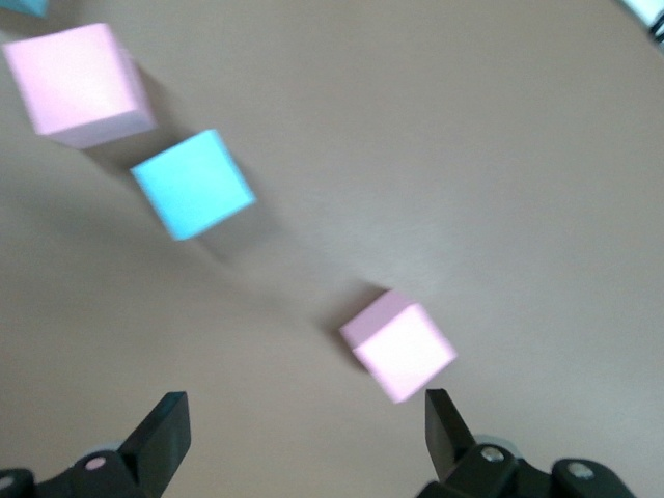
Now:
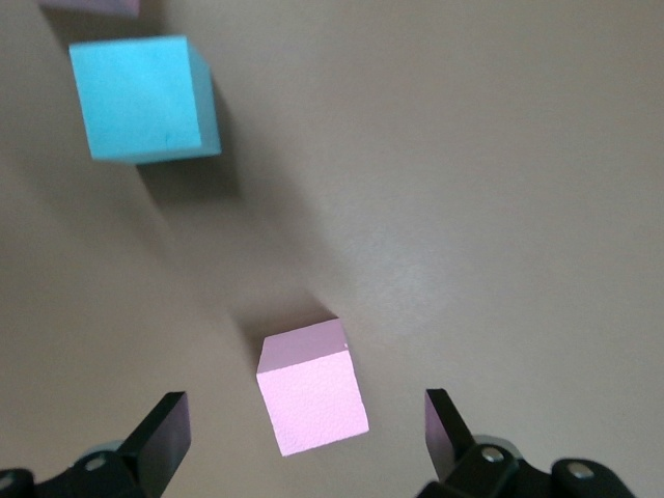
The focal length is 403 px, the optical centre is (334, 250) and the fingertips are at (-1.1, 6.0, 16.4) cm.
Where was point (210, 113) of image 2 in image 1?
[240, 175]
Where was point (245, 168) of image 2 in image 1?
[276, 204]
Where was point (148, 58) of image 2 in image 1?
[190, 155]
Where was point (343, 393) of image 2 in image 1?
[426, 336]
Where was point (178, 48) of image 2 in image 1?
[207, 139]
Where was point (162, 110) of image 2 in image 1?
[215, 186]
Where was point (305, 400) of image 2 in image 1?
[399, 353]
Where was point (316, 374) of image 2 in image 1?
[396, 333]
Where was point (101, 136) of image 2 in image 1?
[179, 220]
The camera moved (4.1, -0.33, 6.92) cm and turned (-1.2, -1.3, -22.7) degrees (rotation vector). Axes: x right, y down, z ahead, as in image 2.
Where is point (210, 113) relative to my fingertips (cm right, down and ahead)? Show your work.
Match in image 1: (240, 175)
Lens distortion: small
Corrected for the turn = (240, 175) rotated by (1.2, 1.3, 22.7) degrees = (287, 138)
Parallax in x = 287 − 210 = 77 px
Pixels from centre = 287 − 334 = -47 px
Depth = (focal length × move right − pixels from centre × move ahead) ÷ parallax = (403 × 4.1 − (-47) × 6.92) ÷ 77 = (1652.3 − (-325.24)) ÷ 77 = 1977.54 ÷ 77 = 25.7 cm
Right of the camera = (x − centre x) × depth ÷ focal length = (210 − 334) × 25.7 ÷ 403 = -7.9 cm
Down from the camera = (y − centre y) × depth ÷ focal length = (113 − 250) × 25.7 ÷ 403 = -8.7 cm
From the fingertips = (right, down, depth) − fingertips = (-7.9, -8.7, 25.7) − (-1.1, 6.0, 16.4) = (-6.8, -14.7, 9.3) cm
Between the fingers? no
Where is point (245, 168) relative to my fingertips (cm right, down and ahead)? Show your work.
Match in image 1: (276, 204)
Lens distortion: small
Corrected for the turn = (276, 204) rotated by (1.2, 1.3, 22.7) degrees = (309, 179)
Parallax in x = 309 − 245 = 64 px
Pixels from centre = 309 − 334 = -25 px
Depth = (focal length × move right − pixels from centre × move ahead) ÷ parallax = (403 × 4.1 − (-25) × 6.92) ÷ 64 = (1652.3 − (-173)) ÷ 64 = 1825.3 ÷ 64 = 28.5 cm
Right of the camera = (x − centre x) × depth ÷ focal length = (245 − 334) × 28.5 ÷ 403 = -6.3 cm
Down from the camera = (y − centre y) × depth ÷ focal length = (168 − 250) × 28.5 ÷ 403 = -5.8 cm
From the fingertips = (right, down, depth) − fingertips = (-6.3, -5.8, 28.5) − (-1.1, 6.0, 16.4) = (-5.2, -11.8, 12.1) cm
Between the fingers? no
